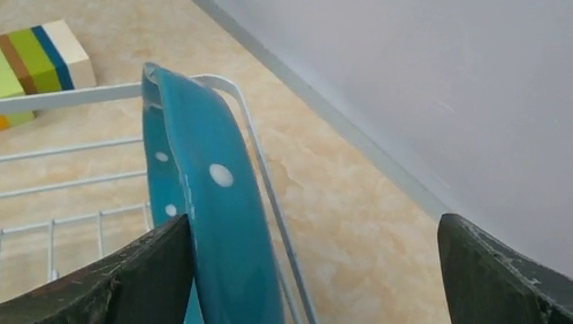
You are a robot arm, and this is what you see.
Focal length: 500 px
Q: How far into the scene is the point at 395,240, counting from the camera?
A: Approximately 38.0 cm
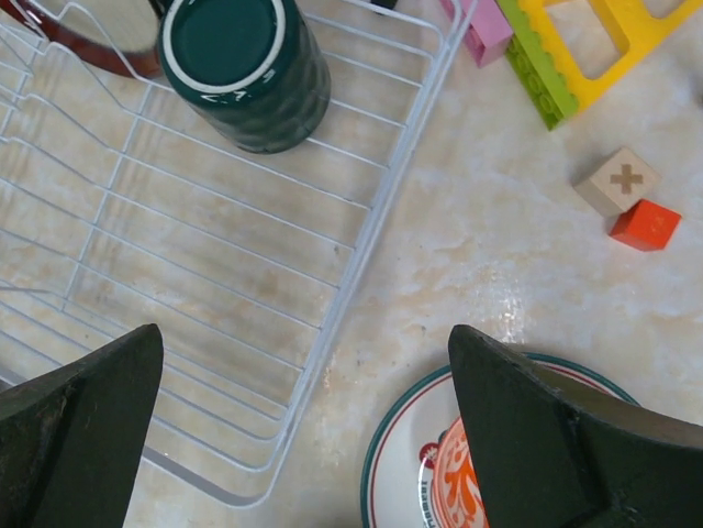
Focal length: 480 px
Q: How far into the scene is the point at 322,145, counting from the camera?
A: Approximately 33.5 cm
